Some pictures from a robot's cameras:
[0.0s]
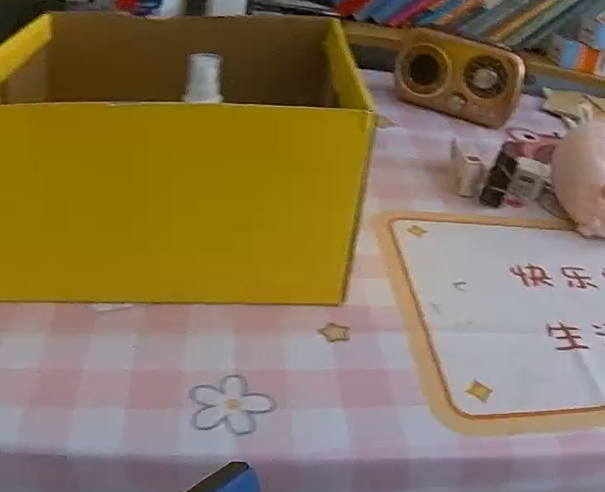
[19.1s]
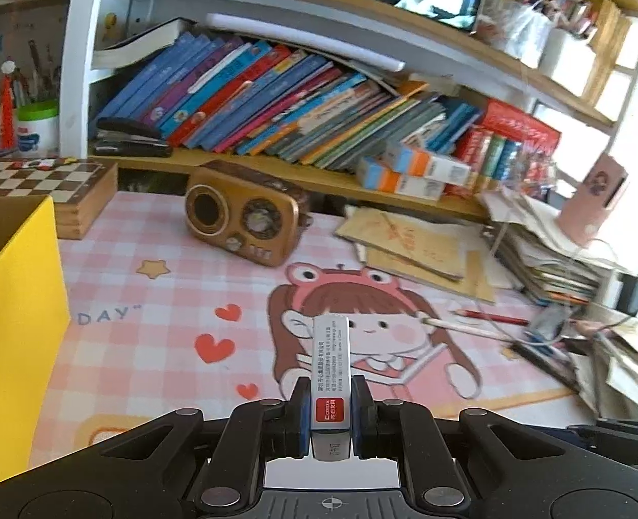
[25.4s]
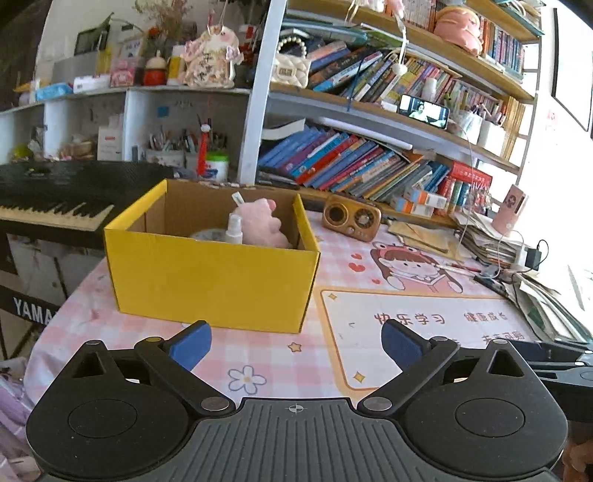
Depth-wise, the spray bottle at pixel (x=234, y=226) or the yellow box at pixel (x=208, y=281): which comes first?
The yellow box is nearer.
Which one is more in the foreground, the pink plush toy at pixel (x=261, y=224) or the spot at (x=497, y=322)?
Pretty sure it's the pink plush toy at pixel (x=261, y=224).
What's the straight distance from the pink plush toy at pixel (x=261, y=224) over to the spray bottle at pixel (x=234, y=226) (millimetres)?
58 mm
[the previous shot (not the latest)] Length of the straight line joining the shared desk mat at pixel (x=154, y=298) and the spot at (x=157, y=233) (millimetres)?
Somewhere around 121 mm.
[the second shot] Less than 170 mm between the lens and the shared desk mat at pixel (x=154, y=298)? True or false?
False.
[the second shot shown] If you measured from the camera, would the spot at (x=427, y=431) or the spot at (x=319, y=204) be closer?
The nearer one is the spot at (x=427, y=431).
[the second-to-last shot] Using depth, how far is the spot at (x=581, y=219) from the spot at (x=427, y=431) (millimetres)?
It comes to 624 mm.
